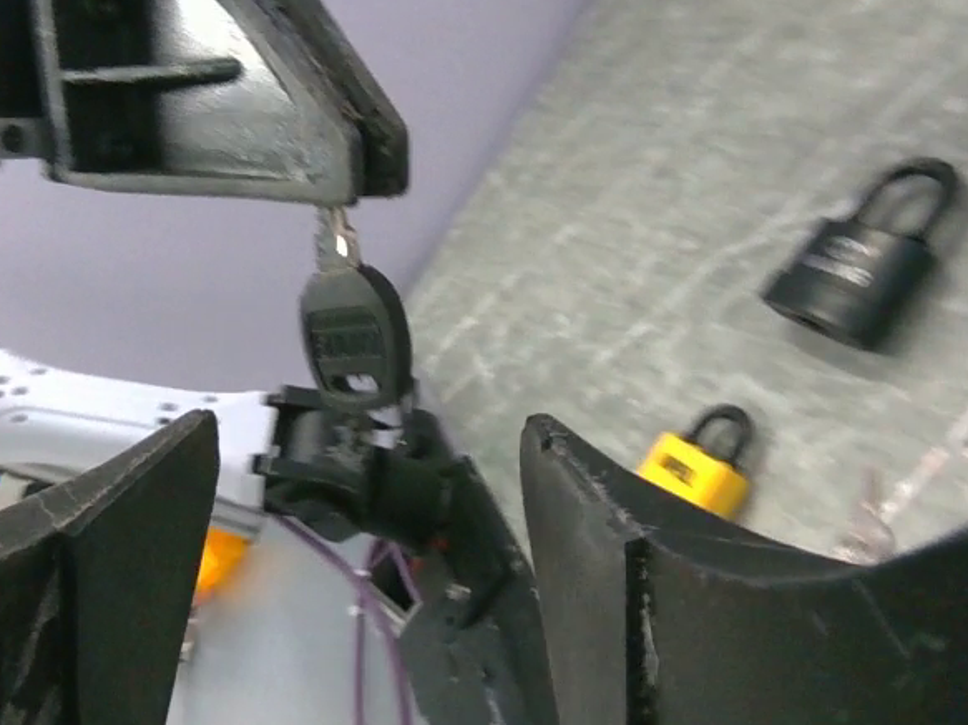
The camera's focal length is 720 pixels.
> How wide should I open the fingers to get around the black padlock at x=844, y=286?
4 cm
